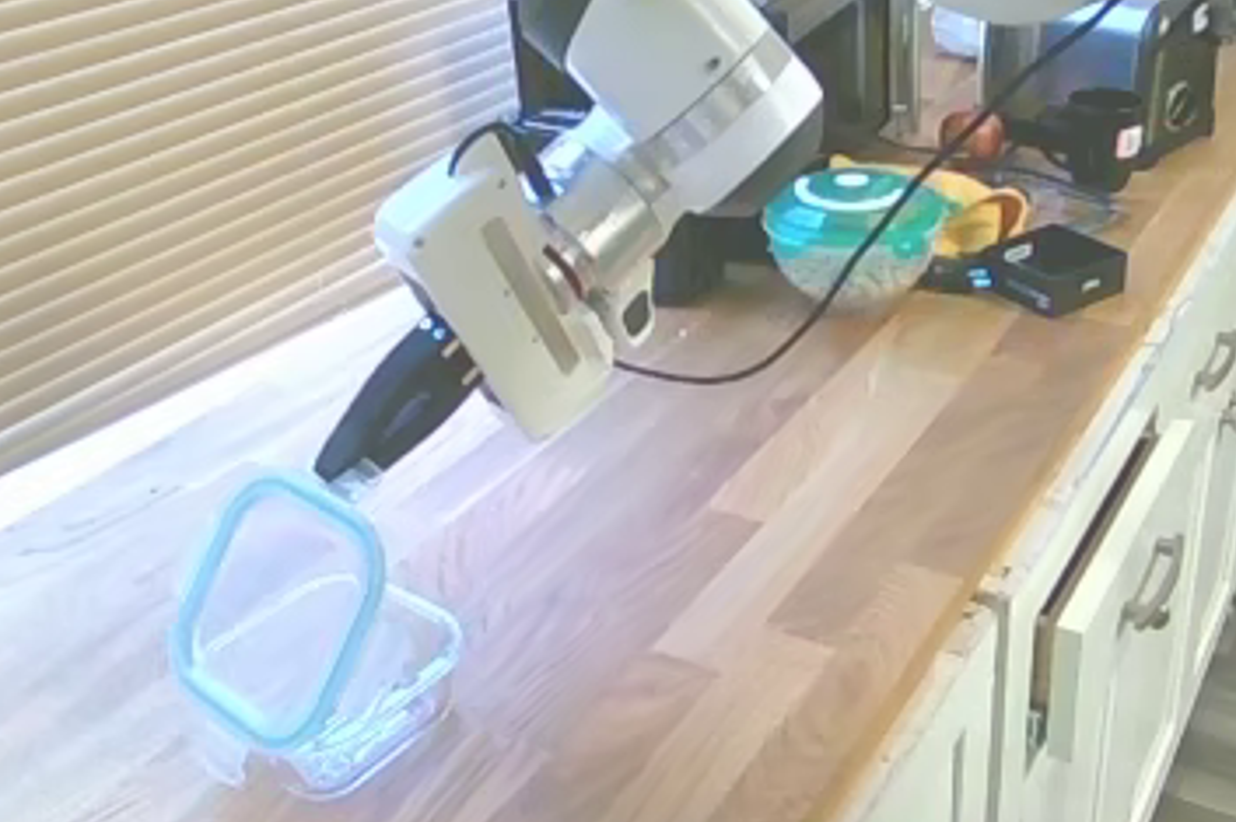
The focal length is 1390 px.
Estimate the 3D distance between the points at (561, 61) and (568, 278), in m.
0.123
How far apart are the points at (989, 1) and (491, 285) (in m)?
0.316
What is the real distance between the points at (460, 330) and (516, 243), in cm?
5.7
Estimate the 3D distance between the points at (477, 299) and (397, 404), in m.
0.071
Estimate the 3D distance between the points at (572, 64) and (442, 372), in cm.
18.2
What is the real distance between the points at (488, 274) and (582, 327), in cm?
9.0
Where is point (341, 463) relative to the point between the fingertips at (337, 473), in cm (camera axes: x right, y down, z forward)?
0.4, -0.6, -1.0
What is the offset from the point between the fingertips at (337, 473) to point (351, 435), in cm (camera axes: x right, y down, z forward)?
0.9, -2.1, -0.4
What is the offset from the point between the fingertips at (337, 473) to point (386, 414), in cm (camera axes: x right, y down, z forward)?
2.8, -3.2, -0.7
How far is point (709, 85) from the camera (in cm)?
69.6
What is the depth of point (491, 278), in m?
0.744
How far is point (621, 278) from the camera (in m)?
0.788
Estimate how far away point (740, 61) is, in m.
0.707
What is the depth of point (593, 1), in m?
0.680
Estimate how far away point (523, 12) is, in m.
0.701
